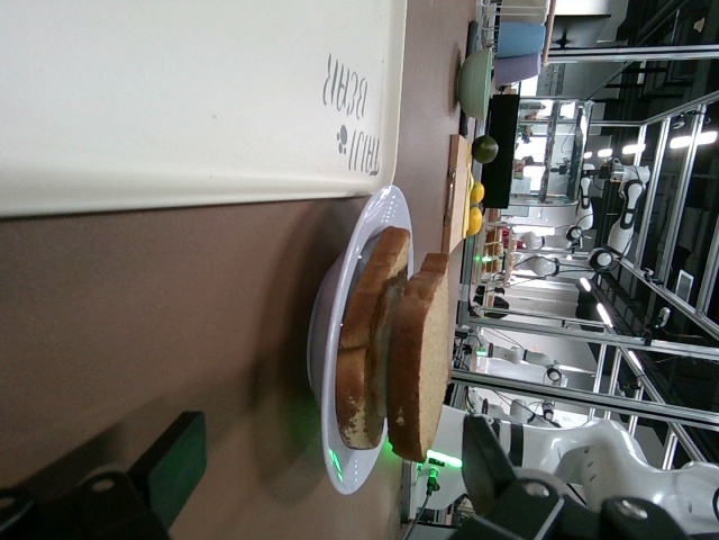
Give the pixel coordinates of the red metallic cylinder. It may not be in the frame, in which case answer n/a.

n/a

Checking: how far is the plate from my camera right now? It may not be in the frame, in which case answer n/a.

About 0.297m

